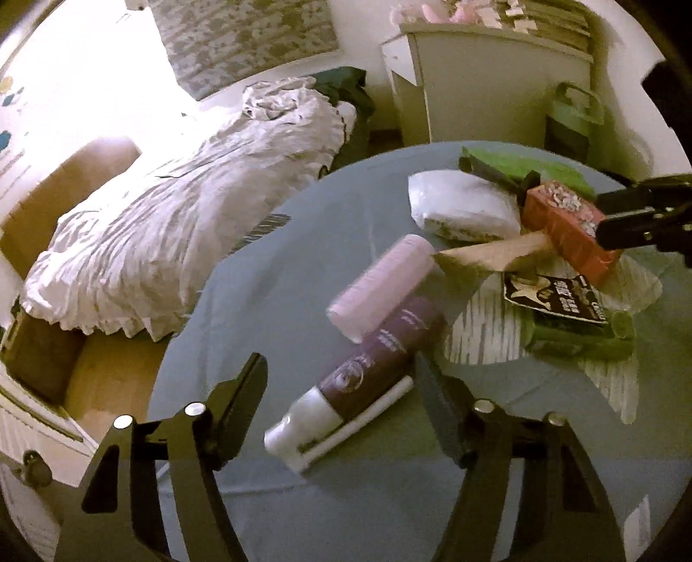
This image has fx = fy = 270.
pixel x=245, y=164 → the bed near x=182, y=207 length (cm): 17.9
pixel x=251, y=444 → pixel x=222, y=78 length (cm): 214.6
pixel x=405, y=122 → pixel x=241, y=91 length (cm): 120.5
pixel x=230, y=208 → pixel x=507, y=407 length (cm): 46.0
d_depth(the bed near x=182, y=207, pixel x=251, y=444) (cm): 39.4
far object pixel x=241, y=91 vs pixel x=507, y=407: pixel x=241, y=91
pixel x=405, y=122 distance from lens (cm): 112.8
